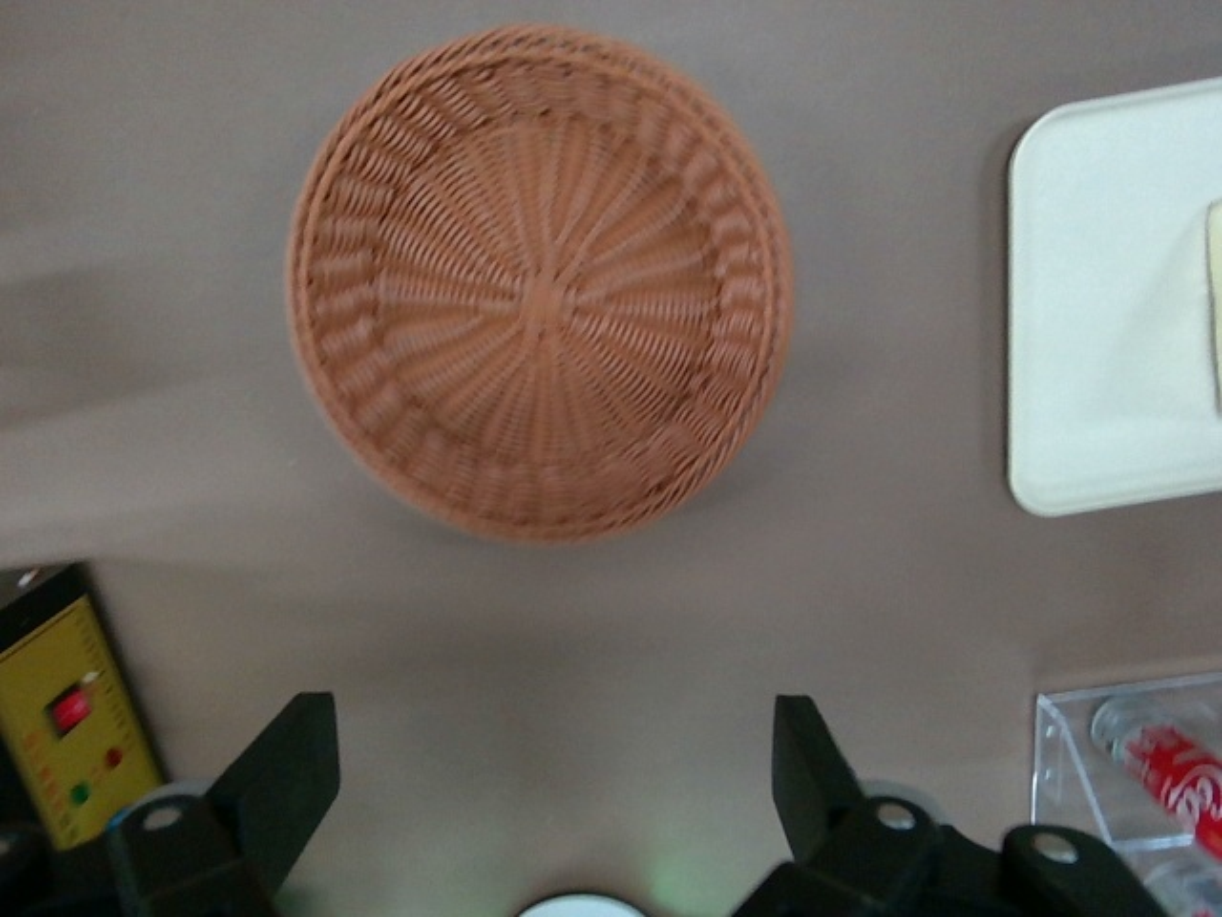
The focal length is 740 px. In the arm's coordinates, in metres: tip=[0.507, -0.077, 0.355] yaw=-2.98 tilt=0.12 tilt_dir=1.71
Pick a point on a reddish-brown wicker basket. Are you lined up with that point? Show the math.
Reddish-brown wicker basket: pixel (541, 276)
Where the gripper would land: (596, 401)
Offset right in the image ≈ -0.033 m
Offset up in the image ≈ 0.080 m
Image right, in the arm's axes = (cos(yaw), sin(yaw)) = (cos(-2.98), sin(-2.98)) = (-0.987, -0.161)
Image up, in the arm's axes = (-sin(yaw), cos(yaw)) = (0.161, -0.987)
Move = offset right × image right + offset up × image up = -0.033 × (-0.987, -0.161) + 0.080 × (0.161, -0.987) = (0.045, -0.074) m
Target = tip + move = (0.507, -0.077) + (0.045, -0.074) = (0.552, -0.151) m
Length of the move = √(0.045² + (-0.074)²) = 0.087 m
Lined up (within 0.02 m)? 0.087 ≥ 0.02, so no
